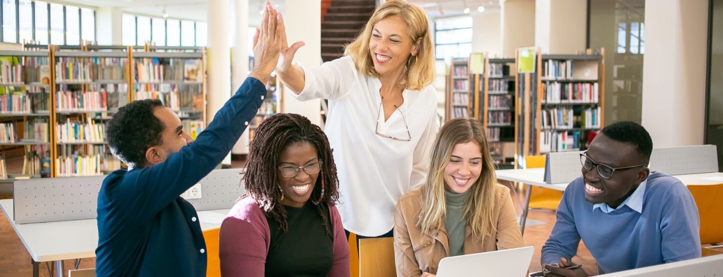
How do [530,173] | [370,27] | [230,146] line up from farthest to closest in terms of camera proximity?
1. [530,173]
2. [370,27]
3. [230,146]

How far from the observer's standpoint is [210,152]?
5.01ft

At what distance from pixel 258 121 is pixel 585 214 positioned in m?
11.3

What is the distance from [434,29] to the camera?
19781mm

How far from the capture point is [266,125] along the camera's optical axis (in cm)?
201

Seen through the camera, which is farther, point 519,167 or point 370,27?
point 519,167

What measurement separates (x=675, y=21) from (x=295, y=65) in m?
6.86

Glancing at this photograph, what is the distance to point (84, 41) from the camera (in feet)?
31.6

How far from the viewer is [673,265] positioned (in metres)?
0.90

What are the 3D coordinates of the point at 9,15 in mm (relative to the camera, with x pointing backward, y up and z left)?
(-14242, 2718, 7797)

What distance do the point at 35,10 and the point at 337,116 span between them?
15166 millimetres

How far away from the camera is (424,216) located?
222cm

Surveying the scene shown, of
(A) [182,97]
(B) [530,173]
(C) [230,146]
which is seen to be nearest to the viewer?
(C) [230,146]

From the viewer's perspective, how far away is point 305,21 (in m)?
5.65

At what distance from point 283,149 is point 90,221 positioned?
5.27 ft

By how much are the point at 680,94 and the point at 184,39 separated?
15979 millimetres

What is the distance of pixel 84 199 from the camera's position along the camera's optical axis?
3.13 m

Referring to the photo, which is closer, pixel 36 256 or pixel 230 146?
pixel 230 146

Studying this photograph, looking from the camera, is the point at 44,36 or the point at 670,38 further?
the point at 44,36

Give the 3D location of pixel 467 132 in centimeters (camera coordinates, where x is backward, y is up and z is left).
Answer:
(-232, 2, -38)

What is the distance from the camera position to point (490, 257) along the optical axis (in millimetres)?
1373

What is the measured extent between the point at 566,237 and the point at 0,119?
10.2 m

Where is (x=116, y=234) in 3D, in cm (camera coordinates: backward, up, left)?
(-154, -23, 59)
